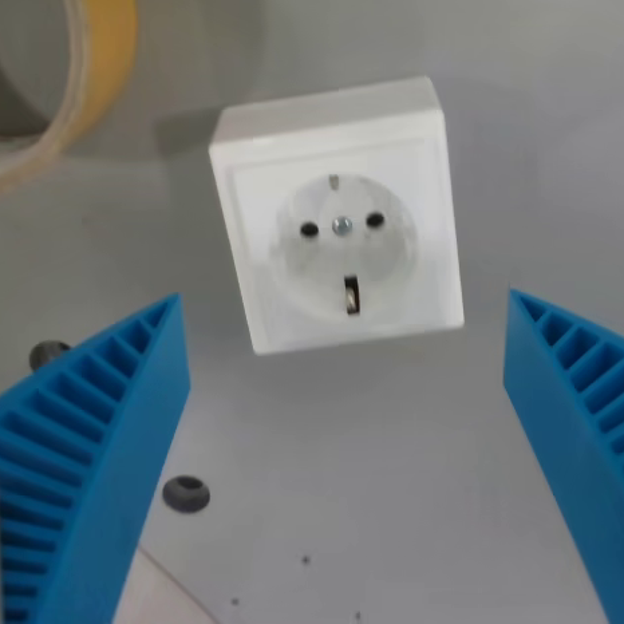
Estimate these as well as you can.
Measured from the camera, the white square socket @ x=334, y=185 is 21.7 centimetres away.
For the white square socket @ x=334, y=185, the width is 5.8 centimetres.
